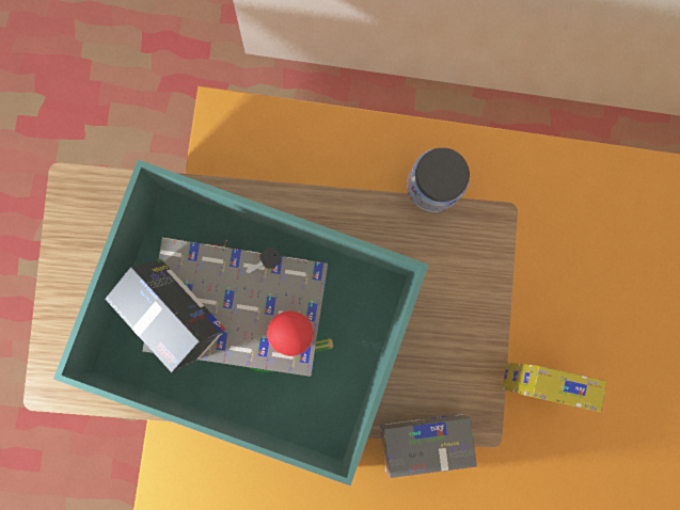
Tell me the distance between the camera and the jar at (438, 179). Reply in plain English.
In camera coordinates, the jar at (438, 179) has a depth of 1.25 m.

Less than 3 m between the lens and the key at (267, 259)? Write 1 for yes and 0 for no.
1

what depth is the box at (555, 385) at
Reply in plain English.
The z-distance from the camera to the box at (555, 385) is 1.14 m.

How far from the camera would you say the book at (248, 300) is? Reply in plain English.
The depth of the book at (248, 300) is 1.21 m.

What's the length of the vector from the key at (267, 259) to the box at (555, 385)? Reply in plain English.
The real-world distance between the key at (267, 259) and the box at (555, 385) is approximately 0.41 m.

